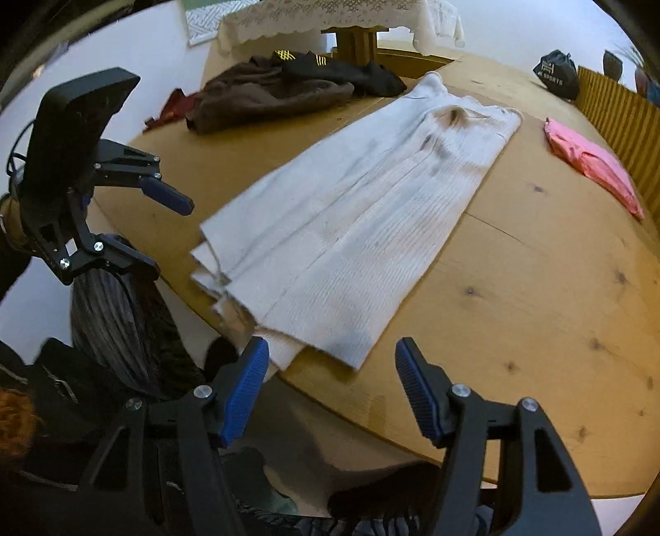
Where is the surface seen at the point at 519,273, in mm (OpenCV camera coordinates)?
(158, 0, 172)

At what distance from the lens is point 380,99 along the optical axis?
389mm

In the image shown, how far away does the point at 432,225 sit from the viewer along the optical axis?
190 mm

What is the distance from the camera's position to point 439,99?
332 millimetres

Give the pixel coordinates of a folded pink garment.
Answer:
(590,161)

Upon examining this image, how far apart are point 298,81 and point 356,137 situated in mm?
224

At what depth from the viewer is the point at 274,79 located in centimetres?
36.8

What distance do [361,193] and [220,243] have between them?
0.121 meters

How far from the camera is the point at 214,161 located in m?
0.311

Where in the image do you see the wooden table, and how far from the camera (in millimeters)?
(536, 288), 163 millimeters

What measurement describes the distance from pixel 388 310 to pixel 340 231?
0.221 feet

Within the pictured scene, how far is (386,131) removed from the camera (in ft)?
0.870

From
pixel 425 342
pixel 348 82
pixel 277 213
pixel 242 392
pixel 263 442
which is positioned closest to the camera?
pixel 242 392

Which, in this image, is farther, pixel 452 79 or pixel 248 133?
pixel 452 79

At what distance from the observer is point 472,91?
0.489m

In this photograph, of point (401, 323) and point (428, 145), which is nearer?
point (401, 323)

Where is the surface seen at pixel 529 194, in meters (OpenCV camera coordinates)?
(0.233, -0.093, 0.223)

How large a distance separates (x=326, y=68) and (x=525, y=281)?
0.475m

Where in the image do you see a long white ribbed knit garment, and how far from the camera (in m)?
(351, 215), 0.191 m

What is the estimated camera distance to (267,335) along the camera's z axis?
145mm
